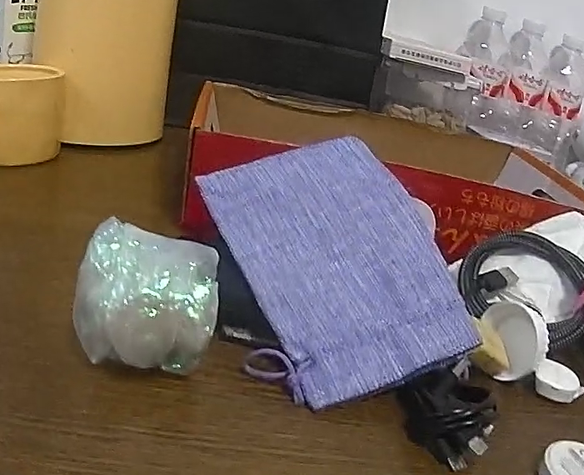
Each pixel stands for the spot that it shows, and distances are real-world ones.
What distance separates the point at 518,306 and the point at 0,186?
1.224ft

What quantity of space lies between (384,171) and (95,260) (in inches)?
6.41

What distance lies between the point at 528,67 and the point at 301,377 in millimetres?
701

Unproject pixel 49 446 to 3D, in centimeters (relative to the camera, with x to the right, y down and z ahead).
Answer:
(-8.8, 7.4, 20.4)

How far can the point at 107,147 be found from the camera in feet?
1.890

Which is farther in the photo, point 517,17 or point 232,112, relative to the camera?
point 517,17

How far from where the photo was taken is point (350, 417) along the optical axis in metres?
0.257

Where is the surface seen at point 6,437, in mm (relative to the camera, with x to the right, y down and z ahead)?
(-105, 71, 203)

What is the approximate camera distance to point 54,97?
497 millimetres

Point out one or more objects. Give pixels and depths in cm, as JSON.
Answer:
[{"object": "purple pouch", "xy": [334, 272], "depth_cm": 29.5}, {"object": "iridescent bag", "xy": [147, 305], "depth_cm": 22.9}, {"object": "yellow thermos", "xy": [109, 5], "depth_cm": 52.7}, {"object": "yellow mug", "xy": [9, 113], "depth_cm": 46.9}]

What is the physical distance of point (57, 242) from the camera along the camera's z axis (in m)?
0.365

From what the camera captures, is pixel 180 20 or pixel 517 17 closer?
pixel 180 20

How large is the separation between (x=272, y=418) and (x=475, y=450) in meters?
0.085

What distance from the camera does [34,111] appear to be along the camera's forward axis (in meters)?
0.482

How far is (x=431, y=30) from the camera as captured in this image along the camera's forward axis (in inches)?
31.80

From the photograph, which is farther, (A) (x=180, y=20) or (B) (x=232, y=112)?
(A) (x=180, y=20)

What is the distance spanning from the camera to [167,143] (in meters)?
0.618

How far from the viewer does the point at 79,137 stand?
559 mm
